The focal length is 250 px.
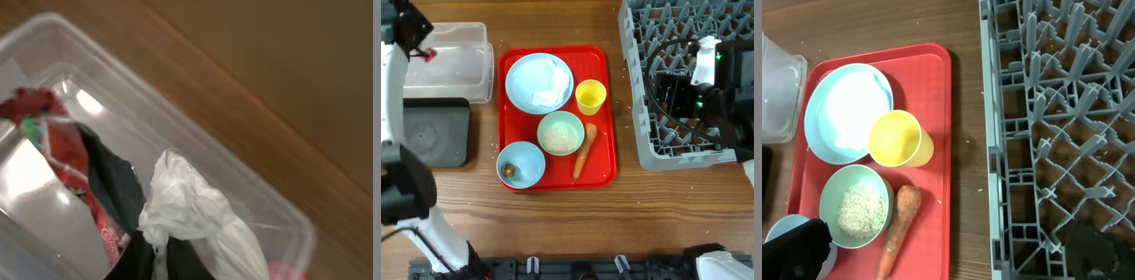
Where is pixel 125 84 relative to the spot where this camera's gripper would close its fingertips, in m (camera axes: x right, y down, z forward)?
(-0.046, -0.085, 0.134)

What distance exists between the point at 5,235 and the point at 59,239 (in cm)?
5.2

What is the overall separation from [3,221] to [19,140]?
0.289ft

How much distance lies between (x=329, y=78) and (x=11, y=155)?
0.355 metres

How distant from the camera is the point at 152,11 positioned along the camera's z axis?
365 mm

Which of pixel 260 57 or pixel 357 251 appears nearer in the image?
pixel 260 57

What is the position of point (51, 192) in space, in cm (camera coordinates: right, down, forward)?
(-14.9, 5.8, 26.4)

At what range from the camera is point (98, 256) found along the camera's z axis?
0.864ft

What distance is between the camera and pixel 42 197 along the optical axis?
0.855 feet

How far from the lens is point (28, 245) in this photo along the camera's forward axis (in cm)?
23.8

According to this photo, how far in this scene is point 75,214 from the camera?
267 millimetres

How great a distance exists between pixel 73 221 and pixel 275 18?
11.79 inches

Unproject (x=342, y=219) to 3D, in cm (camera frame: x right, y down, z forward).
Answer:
(22.0, 11.3, 37.5)

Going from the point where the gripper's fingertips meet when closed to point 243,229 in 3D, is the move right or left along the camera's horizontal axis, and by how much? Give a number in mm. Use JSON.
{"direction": "right", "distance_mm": 33}

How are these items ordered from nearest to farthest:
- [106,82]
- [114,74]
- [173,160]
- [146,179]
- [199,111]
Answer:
[173,160], [114,74], [106,82], [146,179], [199,111]

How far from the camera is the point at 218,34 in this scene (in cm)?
32.0

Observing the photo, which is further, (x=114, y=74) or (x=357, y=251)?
(x=357, y=251)

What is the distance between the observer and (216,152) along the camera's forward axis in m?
0.231

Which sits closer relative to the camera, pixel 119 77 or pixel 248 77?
pixel 119 77

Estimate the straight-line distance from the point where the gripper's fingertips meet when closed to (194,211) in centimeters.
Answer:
1.5

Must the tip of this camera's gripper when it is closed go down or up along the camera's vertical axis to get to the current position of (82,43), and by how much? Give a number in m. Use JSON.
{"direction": "up", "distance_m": 0.120}

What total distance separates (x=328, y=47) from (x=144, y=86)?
18.1 centimetres

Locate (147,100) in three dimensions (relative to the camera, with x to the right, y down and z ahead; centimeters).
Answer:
(-3.6, -3.7, 22.9)

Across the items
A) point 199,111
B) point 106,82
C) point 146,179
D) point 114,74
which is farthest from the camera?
point 199,111

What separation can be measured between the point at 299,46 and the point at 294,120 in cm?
12.7

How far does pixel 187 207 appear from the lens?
0.096 m

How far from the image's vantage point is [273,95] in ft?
1.146
